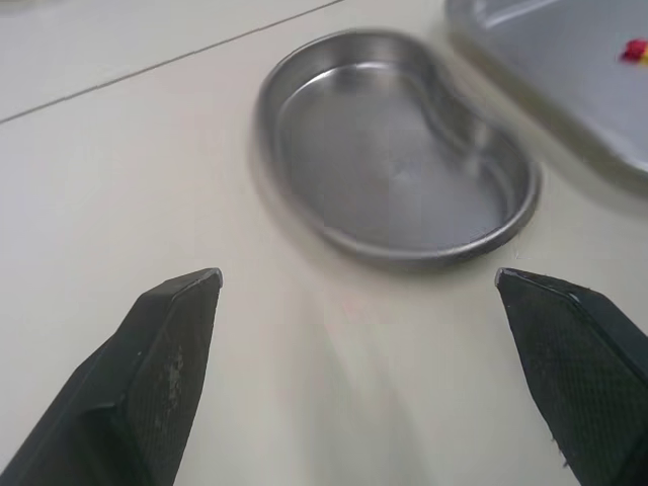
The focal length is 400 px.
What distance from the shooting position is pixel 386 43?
0.247 meters

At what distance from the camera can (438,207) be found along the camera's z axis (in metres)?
0.197

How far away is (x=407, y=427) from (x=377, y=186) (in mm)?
116

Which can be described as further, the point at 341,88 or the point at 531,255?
the point at 341,88

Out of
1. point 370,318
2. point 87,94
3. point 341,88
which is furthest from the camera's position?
point 87,94

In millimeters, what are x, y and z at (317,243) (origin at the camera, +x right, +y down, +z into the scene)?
(-4, 0, 194)

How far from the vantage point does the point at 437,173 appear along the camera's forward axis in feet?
0.684

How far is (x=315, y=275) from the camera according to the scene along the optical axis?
0.185 meters

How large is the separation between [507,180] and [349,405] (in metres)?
0.130

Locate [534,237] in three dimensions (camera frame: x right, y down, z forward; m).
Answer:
(0.096, -0.003, 0.183)

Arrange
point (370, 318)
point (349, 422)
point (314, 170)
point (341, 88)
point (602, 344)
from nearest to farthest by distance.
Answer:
1. point (602, 344)
2. point (349, 422)
3. point (370, 318)
4. point (314, 170)
5. point (341, 88)

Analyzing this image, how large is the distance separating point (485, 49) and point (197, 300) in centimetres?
22.1

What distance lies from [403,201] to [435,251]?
50 mm

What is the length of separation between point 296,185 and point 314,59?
95 millimetres

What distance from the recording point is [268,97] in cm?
23.8

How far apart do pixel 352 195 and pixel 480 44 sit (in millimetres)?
120

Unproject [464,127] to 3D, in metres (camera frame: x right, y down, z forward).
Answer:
(0.073, -0.062, 0.210)

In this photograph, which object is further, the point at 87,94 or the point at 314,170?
the point at 87,94

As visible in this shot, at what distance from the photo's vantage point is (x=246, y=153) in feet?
0.770

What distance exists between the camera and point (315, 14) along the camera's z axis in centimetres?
31.1

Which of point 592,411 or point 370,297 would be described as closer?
point 592,411

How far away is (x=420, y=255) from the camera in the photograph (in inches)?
6.22

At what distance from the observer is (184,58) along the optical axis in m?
0.301
